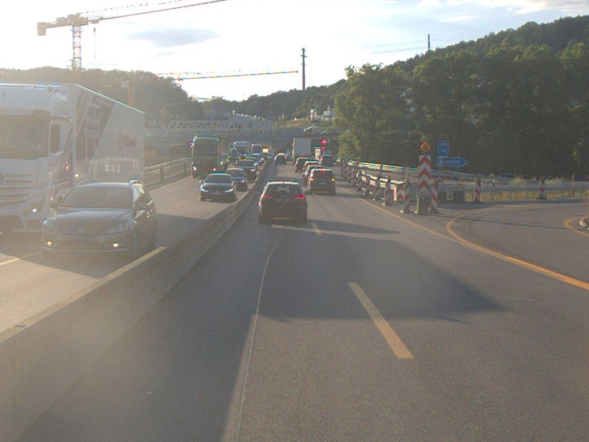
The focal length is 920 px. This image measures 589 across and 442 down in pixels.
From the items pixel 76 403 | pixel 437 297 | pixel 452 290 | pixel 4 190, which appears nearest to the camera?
pixel 76 403

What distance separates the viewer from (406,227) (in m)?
31.4

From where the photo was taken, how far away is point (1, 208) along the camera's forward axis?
23582 mm

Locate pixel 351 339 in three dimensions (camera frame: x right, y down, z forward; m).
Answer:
(0.58, 1.14, 9.31)

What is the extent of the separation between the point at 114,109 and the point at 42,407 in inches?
1049

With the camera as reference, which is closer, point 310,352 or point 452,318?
point 310,352

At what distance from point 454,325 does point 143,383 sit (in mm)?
4321

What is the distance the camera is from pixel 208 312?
11.2 m

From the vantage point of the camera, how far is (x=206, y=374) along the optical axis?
299 inches

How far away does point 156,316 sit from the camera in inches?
425

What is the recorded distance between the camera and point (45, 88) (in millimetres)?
25821

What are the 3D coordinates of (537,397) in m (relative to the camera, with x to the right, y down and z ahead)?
(1.81, 1.25, 6.83)

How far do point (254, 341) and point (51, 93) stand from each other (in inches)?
657

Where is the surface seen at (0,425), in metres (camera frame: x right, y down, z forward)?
(-1.67, 1.10, 5.25)

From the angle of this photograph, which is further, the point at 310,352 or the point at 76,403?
the point at 310,352

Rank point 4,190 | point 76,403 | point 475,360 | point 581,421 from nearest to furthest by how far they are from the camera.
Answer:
point 581,421 → point 76,403 → point 475,360 → point 4,190

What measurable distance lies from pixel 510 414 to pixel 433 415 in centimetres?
52

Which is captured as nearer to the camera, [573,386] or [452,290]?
[573,386]

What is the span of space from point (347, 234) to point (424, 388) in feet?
66.0

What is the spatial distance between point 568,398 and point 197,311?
5.44 m

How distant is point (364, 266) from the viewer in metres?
17.3

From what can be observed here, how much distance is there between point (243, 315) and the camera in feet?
36.0

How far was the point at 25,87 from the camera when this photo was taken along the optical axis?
25805 mm
